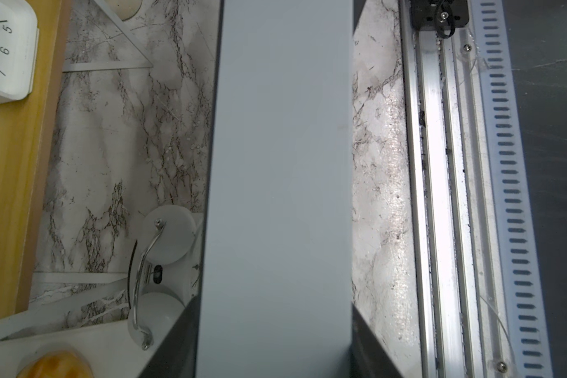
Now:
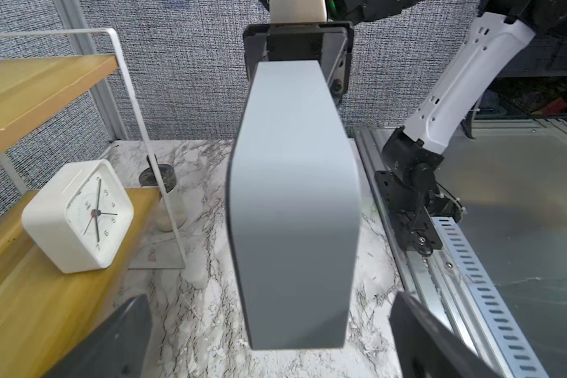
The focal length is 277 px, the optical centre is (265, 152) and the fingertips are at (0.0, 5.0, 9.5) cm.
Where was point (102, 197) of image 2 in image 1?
out of view
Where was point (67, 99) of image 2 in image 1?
out of view
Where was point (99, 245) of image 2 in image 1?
[1, 69]
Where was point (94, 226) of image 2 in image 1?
out of view
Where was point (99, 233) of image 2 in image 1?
out of view
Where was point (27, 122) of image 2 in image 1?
out of view
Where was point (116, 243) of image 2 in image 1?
[26, 63]
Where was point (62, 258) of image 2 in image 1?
out of view
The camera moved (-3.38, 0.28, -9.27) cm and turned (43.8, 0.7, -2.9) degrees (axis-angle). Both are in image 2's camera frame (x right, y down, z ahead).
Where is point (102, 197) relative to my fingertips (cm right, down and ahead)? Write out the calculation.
Match in image 1: out of view, so can't triangulate
Depth ~ 29.1 cm
Right of the camera ~ -17.2 cm
Down from the camera ~ 4.5 cm
Offset = (right, down, depth) - fingertips = (-17.2, 4.5, 29.1) - (0.0, 5.0, 9.5) = (-17.2, -0.5, 19.6) cm
If I closed now, would that point be between the fingertips? no
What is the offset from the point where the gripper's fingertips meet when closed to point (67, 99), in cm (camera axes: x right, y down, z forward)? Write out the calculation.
Match in image 1: out of view, so can't triangulate
Depth ~ 22.1 cm
Right of the camera ~ -15.9 cm
Down from the camera ~ -3.9 cm
Offset = (right, down, depth) - fingertips = (-15.9, -3.9, 22.1) - (0.0, 5.0, 9.5) = (-15.9, -8.9, 12.6) cm
If I closed now, would that point be between the fingertips? no
